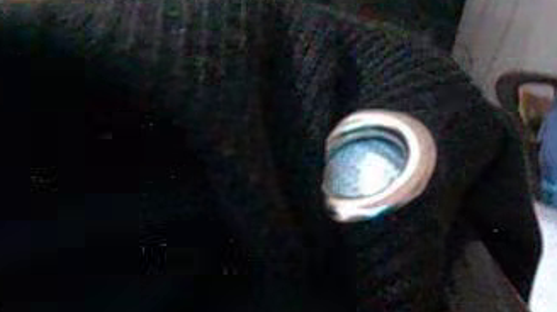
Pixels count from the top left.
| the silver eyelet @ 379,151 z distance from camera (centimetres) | 7.2 |
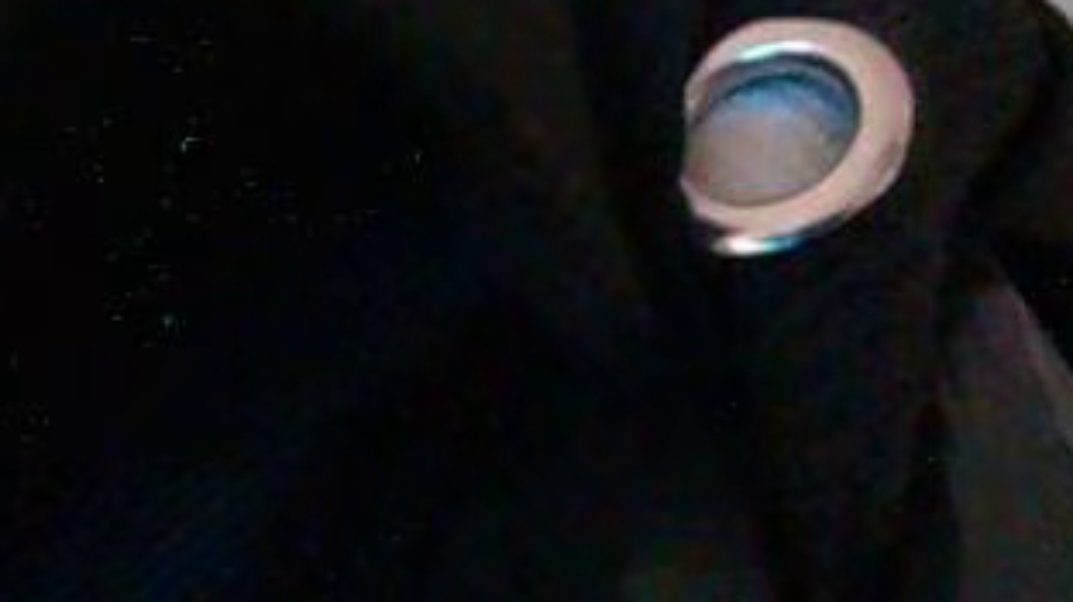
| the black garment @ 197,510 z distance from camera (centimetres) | 6.8 |
